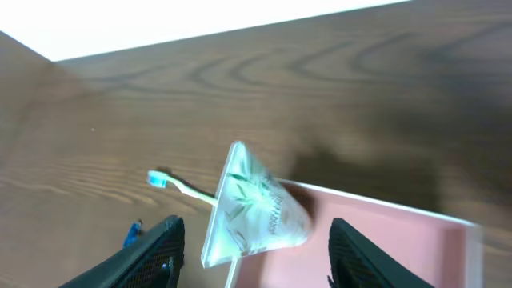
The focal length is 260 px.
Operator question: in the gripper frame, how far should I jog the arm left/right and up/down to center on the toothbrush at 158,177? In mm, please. You'd move 158 mm to the left and 158 mm down.
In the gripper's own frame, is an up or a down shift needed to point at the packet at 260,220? In the gripper's frame, pointing straight at the packet at 260,220 requires the gripper to move down.
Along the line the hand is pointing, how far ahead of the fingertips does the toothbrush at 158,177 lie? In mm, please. 292 mm more.
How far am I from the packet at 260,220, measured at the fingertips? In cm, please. Something like 8.6 cm.
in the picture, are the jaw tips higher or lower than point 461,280 The jaw tips are higher in the picture.
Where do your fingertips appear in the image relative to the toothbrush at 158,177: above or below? The fingertips appear below the toothbrush at 158,177 in the image.
